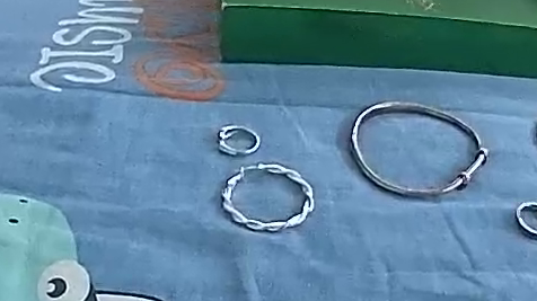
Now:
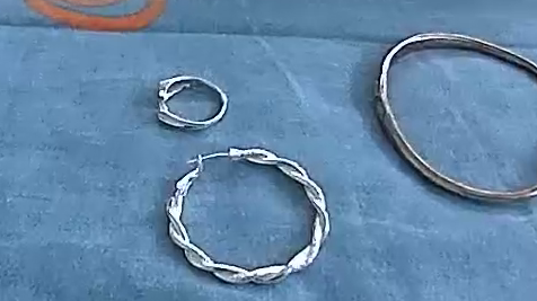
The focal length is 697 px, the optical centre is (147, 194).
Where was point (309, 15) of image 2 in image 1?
[314, 93]
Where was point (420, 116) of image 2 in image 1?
[376, 150]
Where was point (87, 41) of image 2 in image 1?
[177, 105]
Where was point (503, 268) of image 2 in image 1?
[416, 230]
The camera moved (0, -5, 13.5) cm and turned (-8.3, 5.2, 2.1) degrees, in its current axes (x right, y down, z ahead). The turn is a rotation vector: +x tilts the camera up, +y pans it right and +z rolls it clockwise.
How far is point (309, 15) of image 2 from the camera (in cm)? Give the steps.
Same point in image 1: (314, 93)
Lens distortion: too large to triangulate
Estimated depth ≈ 22.6 cm
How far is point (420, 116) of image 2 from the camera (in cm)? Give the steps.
Same point in image 1: (376, 150)
Lens distortion: too large to triangulate
Estimated depth ≈ 19.5 cm
